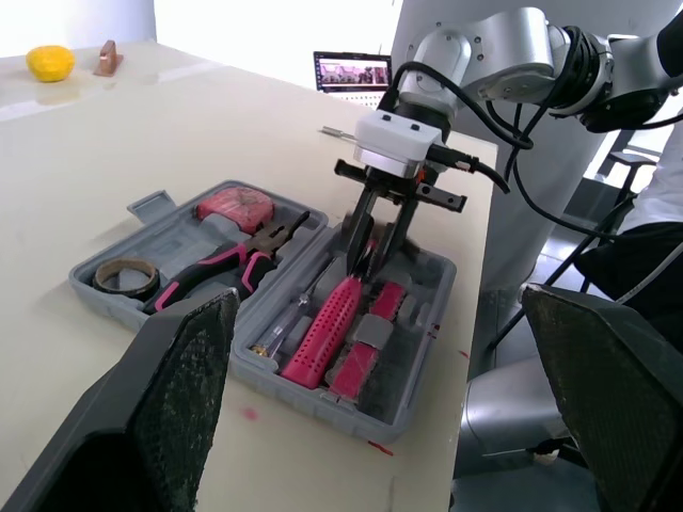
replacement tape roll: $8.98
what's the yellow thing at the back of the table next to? a small brown object
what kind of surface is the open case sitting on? a cream-coloured tabletop
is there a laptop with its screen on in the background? yes, there is
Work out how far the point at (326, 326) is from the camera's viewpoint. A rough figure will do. 28 cm
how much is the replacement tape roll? $8.98
